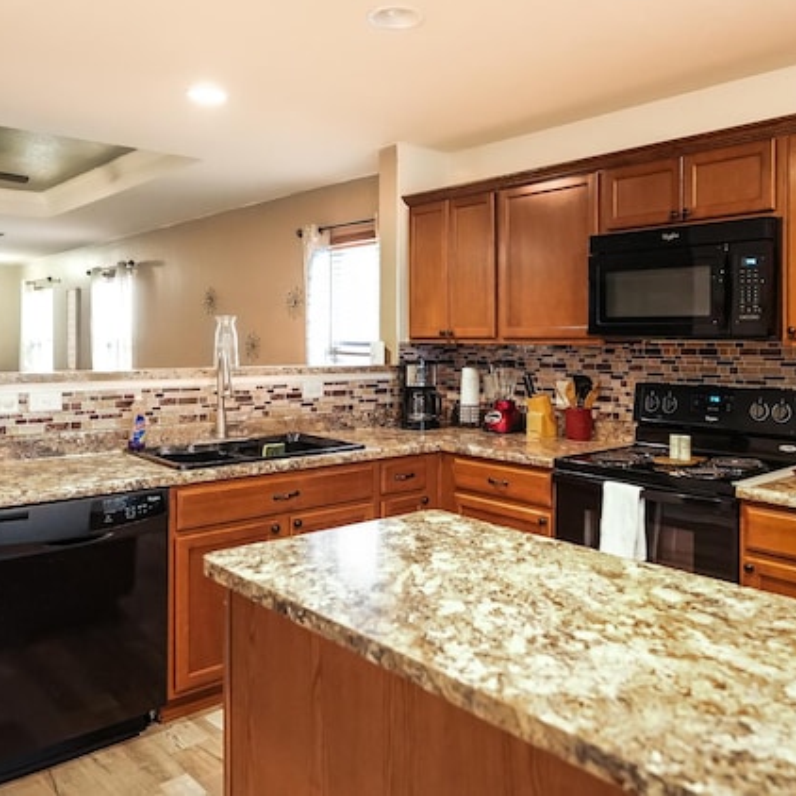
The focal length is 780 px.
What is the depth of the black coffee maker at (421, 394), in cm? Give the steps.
Edges: (421, 358), (421, 430)
True size ≈ 36.2 cm
Size in the image = 430 − 358 = 72 px
Distance = focal length × true size / size in the image = 780 × 36.2 / 72 = 392.2 cm
